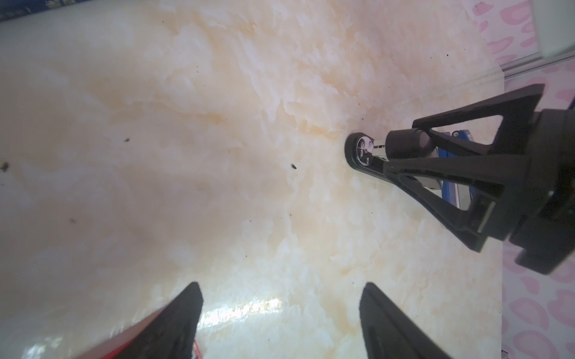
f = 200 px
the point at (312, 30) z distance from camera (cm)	19
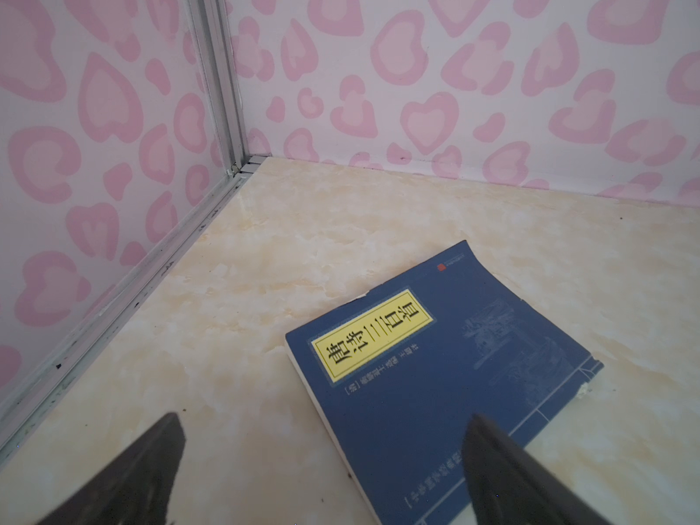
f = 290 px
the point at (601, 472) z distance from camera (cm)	18
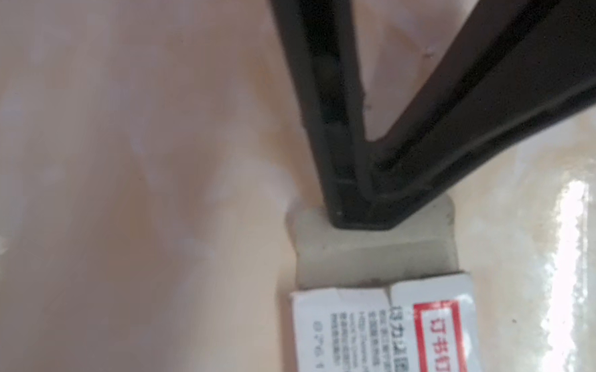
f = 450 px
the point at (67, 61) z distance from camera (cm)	13
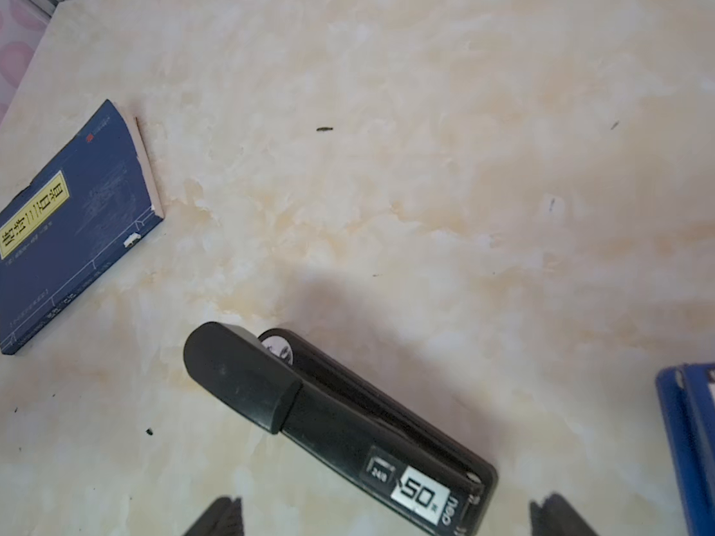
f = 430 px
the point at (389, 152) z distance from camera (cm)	27
